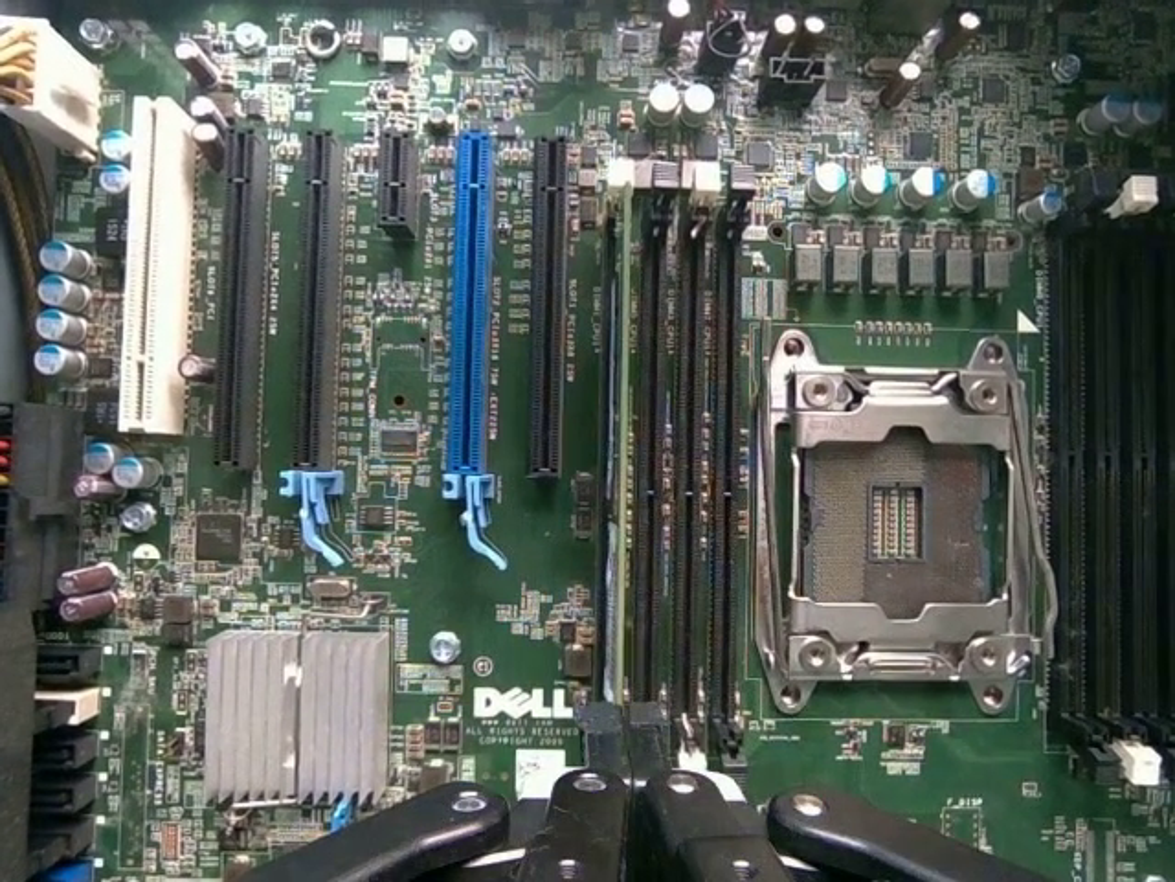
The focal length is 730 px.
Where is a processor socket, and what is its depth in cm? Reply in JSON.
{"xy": [900, 504], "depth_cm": 19.8}
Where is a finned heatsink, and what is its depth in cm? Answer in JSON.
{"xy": [294, 713], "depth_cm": 18.7}
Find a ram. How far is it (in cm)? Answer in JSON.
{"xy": [621, 458], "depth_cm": 18.4}
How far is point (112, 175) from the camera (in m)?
0.190
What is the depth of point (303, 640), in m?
0.188
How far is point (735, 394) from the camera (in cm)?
19.8
